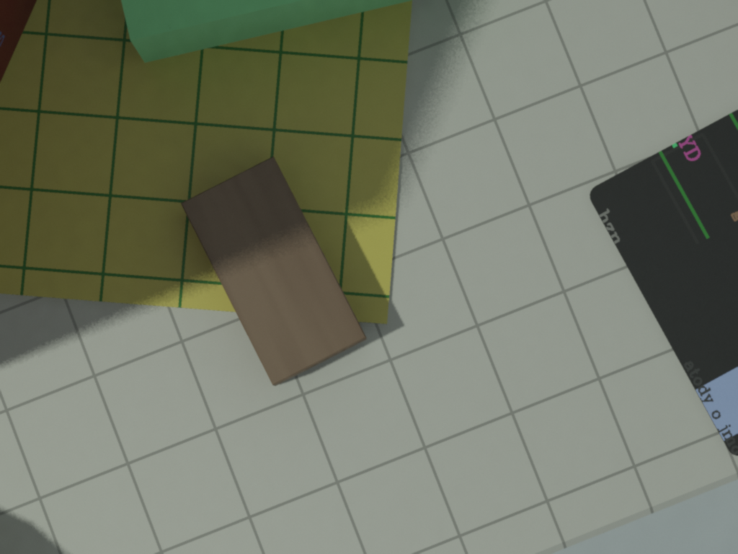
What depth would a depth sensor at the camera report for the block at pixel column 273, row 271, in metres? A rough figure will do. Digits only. 0.47
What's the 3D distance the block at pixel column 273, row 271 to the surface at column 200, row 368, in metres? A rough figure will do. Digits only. 0.04
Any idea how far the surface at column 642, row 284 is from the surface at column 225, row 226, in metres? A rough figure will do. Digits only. 0.12
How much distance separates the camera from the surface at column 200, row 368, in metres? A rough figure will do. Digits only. 0.48
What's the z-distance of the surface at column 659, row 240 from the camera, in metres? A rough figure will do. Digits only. 0.48
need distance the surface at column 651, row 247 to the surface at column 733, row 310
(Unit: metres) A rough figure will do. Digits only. 0.03
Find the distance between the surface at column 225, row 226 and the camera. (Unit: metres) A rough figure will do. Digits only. 0.47
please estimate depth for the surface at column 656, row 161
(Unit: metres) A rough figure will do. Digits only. 0.48
